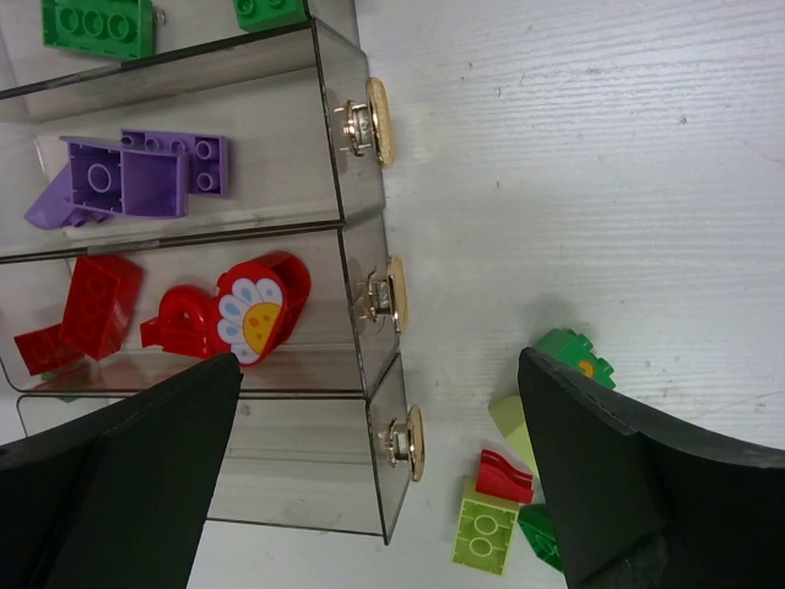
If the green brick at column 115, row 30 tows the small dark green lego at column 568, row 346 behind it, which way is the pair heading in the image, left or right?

left

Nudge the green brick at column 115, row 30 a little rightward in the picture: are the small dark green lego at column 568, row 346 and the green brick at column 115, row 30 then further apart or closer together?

closer together

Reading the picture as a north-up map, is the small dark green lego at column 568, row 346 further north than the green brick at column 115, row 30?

no

